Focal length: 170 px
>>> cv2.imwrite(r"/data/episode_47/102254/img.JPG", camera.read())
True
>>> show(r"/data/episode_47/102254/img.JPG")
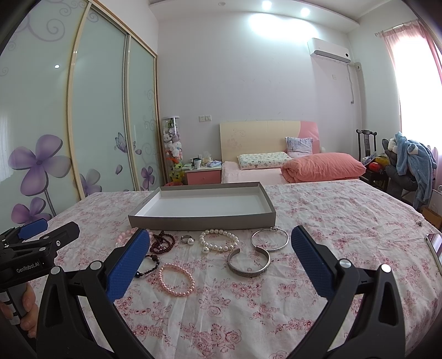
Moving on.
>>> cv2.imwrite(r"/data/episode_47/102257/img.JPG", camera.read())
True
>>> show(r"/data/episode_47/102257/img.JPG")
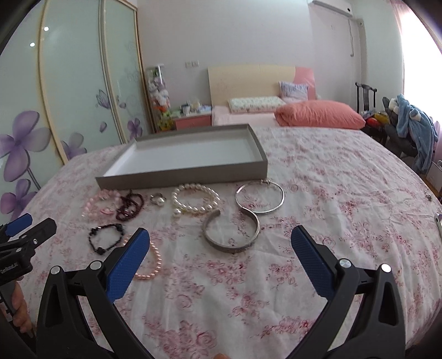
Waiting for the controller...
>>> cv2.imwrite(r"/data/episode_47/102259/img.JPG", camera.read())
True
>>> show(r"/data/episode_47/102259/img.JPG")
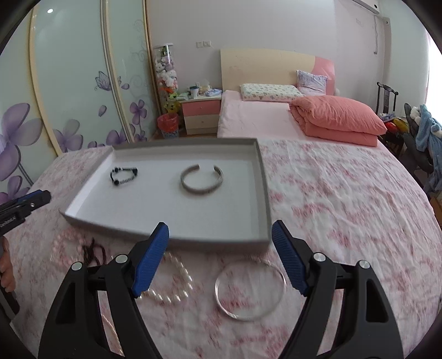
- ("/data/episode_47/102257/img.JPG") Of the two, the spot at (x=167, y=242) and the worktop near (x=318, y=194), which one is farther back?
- It's the worktop near (x=318, y=194).
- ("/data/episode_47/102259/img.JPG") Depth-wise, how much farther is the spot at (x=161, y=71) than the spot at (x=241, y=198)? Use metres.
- About 1.38 m.
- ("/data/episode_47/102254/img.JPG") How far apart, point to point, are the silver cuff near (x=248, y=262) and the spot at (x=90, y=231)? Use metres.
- 0.38 m
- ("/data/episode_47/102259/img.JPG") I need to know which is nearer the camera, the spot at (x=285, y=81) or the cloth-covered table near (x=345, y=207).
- I'd say the cloth-covered table near (x=345, y=207).
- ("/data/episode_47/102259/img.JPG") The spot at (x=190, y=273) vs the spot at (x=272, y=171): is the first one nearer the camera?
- yes
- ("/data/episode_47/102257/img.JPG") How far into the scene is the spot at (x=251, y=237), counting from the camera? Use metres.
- The depth is 0.18 m.
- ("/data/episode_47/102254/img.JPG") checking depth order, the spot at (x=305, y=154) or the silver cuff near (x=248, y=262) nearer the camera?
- The closer one is the silver cuff near (x=248, y=262).
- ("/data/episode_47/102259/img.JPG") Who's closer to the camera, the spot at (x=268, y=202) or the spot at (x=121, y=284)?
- Pretty sure it's the spot at (x=121, y=284).
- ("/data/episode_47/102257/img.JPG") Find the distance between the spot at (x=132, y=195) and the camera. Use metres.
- Around 0.27 m.
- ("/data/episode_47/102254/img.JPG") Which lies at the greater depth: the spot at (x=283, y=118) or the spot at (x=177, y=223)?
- The spot at (x=283, y=118), by depth.
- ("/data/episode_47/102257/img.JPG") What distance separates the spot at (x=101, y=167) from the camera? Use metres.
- It's about 0.39 m away.
